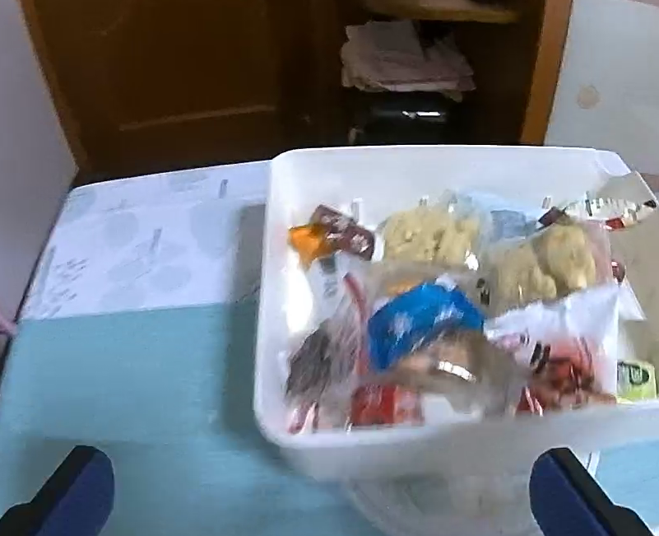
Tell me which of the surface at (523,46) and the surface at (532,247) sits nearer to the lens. the surface at (532,247)
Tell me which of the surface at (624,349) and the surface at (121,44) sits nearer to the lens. the surface at (624,349)
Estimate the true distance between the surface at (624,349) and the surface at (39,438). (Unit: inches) ~18.2 in
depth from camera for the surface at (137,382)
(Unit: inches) ~14.0 in
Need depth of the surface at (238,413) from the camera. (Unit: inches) ~13.2 in
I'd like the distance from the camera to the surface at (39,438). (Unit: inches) ~12.6 in
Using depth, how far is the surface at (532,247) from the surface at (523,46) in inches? ~27.2 in
